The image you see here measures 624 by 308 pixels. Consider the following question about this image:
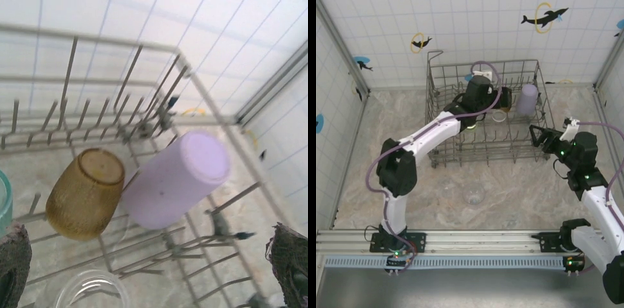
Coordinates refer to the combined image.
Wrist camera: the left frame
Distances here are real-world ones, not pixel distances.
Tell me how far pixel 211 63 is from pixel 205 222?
0.30 m

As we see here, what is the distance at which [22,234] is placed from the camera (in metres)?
0.09

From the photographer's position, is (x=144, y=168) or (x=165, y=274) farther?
(x=165, y=274)

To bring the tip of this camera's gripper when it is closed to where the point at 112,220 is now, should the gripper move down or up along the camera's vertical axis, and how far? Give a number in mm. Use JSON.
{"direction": "down", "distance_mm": 58}

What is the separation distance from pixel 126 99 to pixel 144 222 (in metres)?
0.24

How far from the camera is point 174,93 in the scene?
52.2 centimetres

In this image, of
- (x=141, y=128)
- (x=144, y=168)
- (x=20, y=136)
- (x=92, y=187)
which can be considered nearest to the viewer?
(x=92, y=187)

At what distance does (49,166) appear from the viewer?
0.36 m

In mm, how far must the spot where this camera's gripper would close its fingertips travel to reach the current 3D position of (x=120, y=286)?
124

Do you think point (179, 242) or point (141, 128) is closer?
point (179, 242)

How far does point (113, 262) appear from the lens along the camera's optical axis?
321 millimetres

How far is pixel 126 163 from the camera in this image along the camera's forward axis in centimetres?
41.4

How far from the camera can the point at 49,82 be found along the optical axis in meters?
0.38

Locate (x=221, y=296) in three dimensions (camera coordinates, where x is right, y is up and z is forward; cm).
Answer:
(9.6, -20.3, 35.6)

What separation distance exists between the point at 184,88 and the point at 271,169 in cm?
32.0

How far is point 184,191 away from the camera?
0.25 metres

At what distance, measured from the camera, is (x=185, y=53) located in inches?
17.39

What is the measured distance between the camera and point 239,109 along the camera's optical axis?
67.2cm

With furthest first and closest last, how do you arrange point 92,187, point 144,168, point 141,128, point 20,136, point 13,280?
point 141,128, point 20,136, point 144,168, point 92,187, point 13,280

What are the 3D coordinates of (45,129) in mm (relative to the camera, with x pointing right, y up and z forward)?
(-171, 39, 391)

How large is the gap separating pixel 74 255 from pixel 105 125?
0.22 m

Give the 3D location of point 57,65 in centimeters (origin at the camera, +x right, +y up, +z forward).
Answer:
(-14.2, 13.1, 36.6)

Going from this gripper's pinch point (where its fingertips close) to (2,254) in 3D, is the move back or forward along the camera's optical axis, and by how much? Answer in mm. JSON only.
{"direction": "back", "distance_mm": 19}

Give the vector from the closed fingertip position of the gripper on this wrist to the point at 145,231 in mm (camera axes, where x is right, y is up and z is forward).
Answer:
(-12, -79, 265)

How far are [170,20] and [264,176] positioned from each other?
38.3 cm

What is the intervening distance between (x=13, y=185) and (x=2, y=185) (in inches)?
6.15
